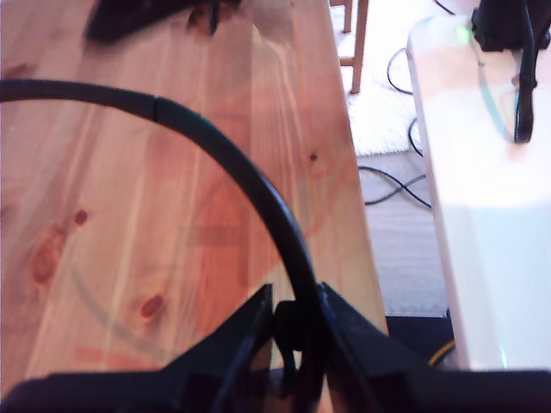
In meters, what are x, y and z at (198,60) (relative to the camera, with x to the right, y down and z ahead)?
(-0.085, -0.155, 0.402)

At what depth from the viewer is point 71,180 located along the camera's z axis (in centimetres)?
32.8

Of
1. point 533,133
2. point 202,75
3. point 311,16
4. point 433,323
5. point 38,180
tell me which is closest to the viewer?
point 533,133

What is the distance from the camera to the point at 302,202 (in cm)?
29.4

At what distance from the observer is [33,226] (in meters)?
0.305

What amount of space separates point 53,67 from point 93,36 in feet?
0.194

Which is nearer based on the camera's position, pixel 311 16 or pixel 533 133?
pixel 533 133

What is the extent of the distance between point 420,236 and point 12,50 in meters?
1.000

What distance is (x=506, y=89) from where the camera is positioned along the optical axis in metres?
0.326

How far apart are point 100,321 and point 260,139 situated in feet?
0.605

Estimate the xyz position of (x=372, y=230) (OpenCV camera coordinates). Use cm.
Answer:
(26.6, 5.5, 113.7)

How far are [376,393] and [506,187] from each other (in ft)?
0.833

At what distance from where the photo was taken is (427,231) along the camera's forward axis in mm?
1114

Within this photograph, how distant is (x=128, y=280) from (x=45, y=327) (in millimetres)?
59

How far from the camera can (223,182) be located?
1.024 feet

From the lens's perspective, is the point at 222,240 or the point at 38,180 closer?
the point at 222,240

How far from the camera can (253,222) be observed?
0.289m

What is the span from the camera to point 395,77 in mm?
1476

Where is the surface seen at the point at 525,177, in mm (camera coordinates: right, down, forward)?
(174, -24, 279)

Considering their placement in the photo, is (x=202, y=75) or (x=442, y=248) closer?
(x=442, y=248)

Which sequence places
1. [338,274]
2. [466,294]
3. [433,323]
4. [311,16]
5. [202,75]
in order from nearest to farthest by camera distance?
[466,294] < [338,274] < [202,75] < [311,16] < [433,323]

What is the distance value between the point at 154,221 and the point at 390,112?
1.244 metres

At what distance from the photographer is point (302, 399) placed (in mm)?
99
